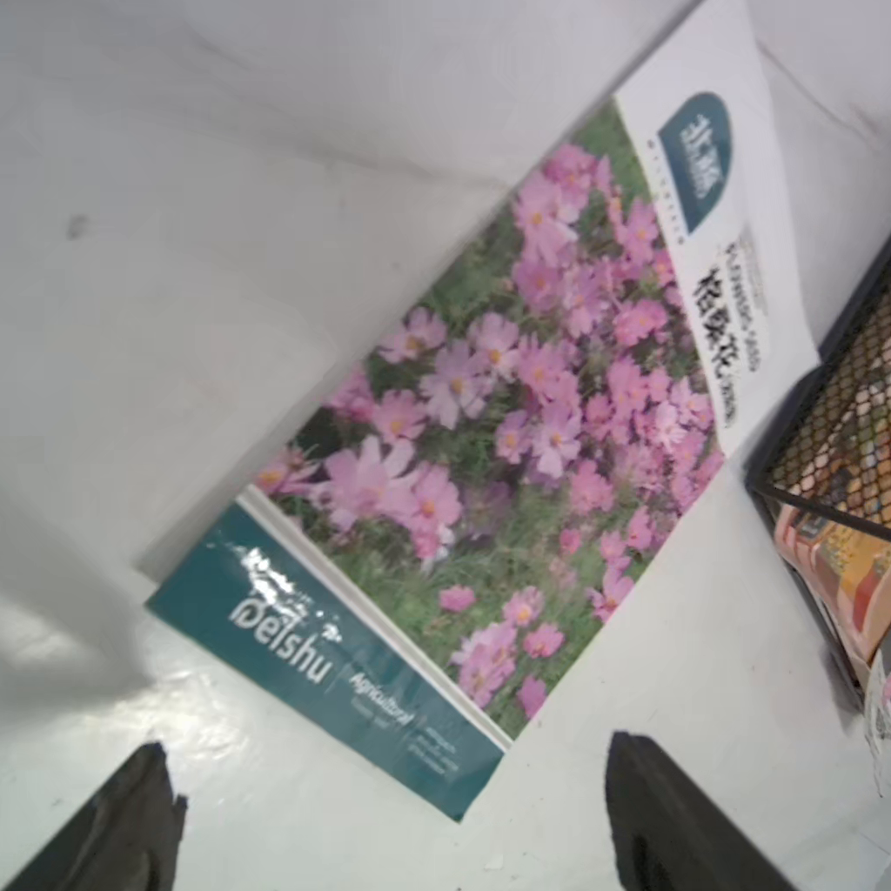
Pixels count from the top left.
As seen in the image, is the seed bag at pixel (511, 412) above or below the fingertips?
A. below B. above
B.
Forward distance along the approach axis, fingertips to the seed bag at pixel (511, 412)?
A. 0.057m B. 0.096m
A.
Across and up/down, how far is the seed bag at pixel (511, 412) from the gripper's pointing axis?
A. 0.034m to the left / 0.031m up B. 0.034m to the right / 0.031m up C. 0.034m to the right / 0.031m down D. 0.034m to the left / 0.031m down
B.
